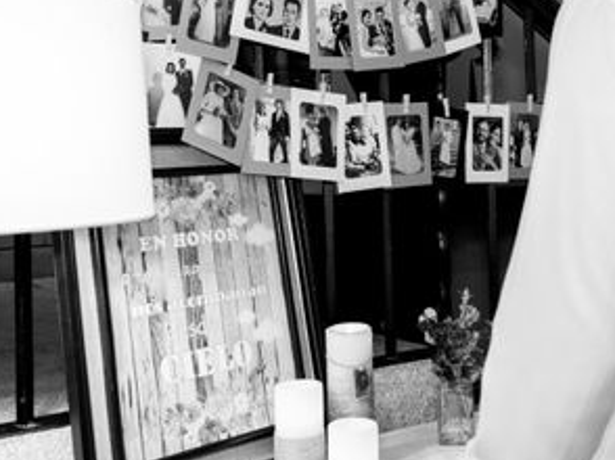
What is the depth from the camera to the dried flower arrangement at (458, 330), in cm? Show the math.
Edge pixels: (465, 288), (465, 384)
Physical size across the view ≈ 18.0 cm
Apparent size = 384 - 288 = 96 px
Focal length ≈ 990 px
Distance = focal length * physical size / apparent size = 990 * 18.0 / 96 = 185.6 cm
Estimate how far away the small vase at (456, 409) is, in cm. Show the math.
Edge pixels: (457, 381), (455, 445)
Physical size across the view ≈ 11.6 cm
Apparent size = sqrt((457 - 455)^2 + (445 - 381)^2) = 64 px
Distance = focal length * physical size / apparent size = 990 * 11.6 / 64 = 179.4 cm
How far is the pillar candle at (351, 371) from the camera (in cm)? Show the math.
Edge pixels: (348, 322), (351, 417)
Physical size across the view ≈ 15.8 cm
Apparent size = sqrt((351 - 348)^2 + (417 - 322)^2) = 95 px
Distance = focal length * physical size / apparent size = 990 * 15.8 / 95 = 164.7 cm
